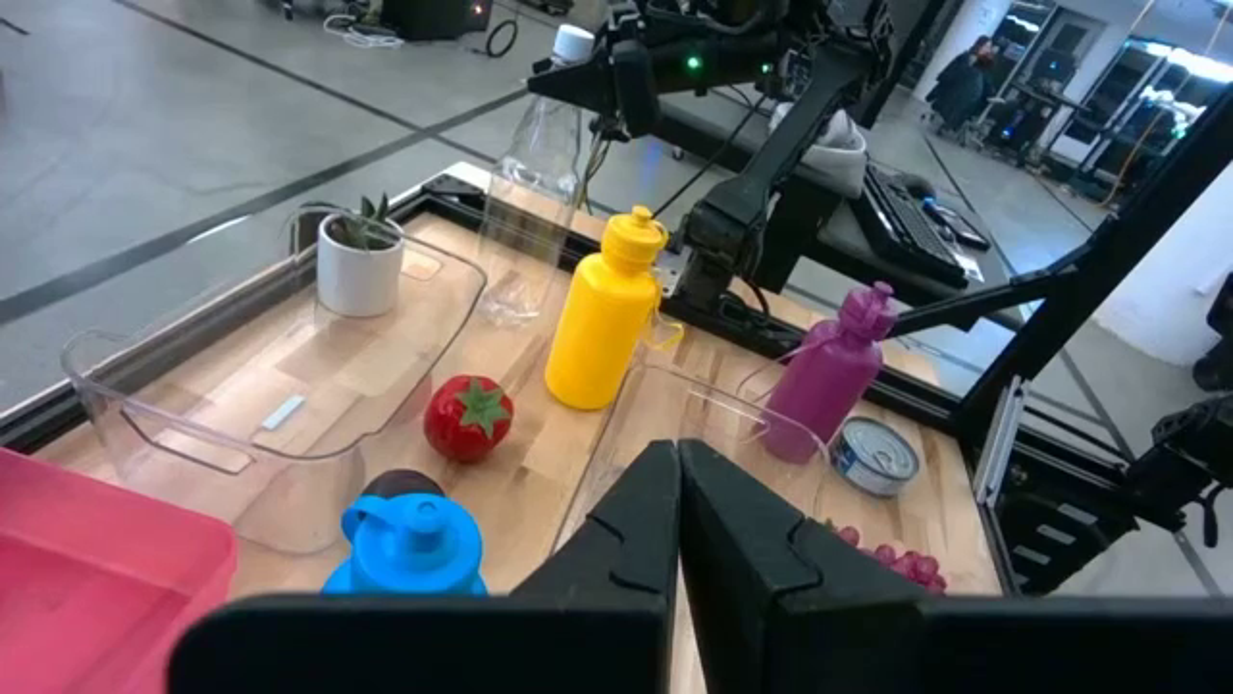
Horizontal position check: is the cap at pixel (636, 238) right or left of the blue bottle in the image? right
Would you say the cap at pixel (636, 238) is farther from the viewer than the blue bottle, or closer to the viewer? farther
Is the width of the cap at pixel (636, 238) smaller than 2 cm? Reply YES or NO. NO
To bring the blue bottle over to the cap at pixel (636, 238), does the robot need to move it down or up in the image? up
